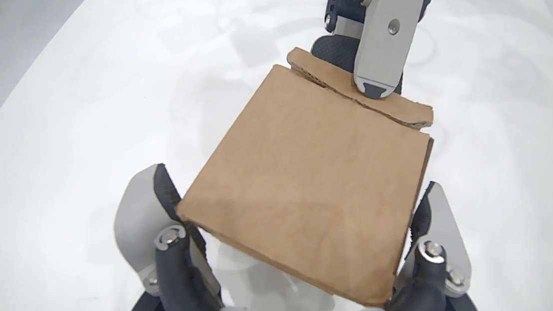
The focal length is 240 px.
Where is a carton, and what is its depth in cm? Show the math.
Pixel: (310, 190)
Edges: (228, 131), (412, 214)
Span in the image = √((412 - 228)² + (214 - 131)²) = 202 px
Actual span ≈ 8.3 cm
Distance = focal length · actual span / span in the image = 240 · 8.3 / 202 = 9.9 cm
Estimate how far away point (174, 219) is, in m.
0.086
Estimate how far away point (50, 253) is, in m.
0.138
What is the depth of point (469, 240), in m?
0.180
